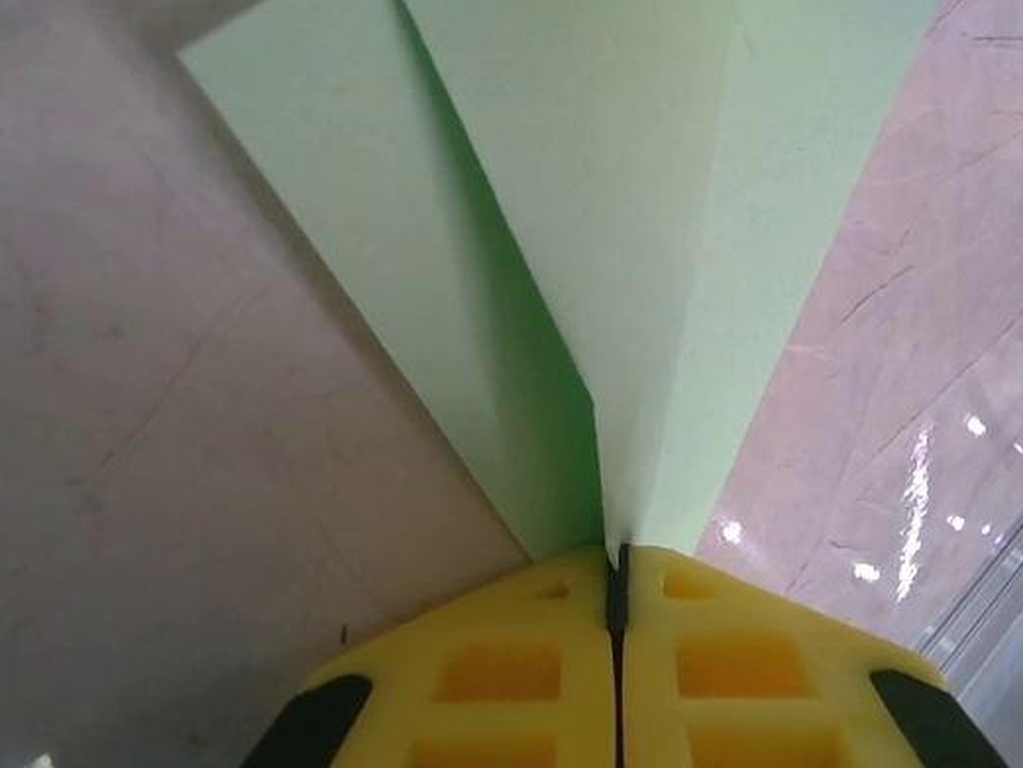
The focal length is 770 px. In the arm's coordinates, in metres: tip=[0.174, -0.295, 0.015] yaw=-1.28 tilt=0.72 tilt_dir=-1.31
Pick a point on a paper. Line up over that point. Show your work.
Paper: at (321, 79)
Spot straight below the gripper: (602, 579)
Offset right in the image ≈ -0.024 m
Offset up in the image ≈ 0.063 m
Image right, in the arm's axes = (cos(yaw), sin(yaw)) = (cos(-1.28), sin(-1.28)) = (0.287, -0.958)
Image up, in the arm's axes = (-sin(yaw), cos(yaw)) = (0.958, 0.287)
Move = offset right × image right + offset up × image up = -0.024 × (0.287, -0.958) + 0.063 × (0.958, 0.287) = (0.053, 0.041) m
Target = tip + move = (0.174, -0.295) + (0.053, 0.041) = (0.227, -0.254) m
Length of the move = √(0.053² + 0.041²) = 0.067 m
Already lined up (within 0.02 m)? 0.067 ≥ 0.02, so no
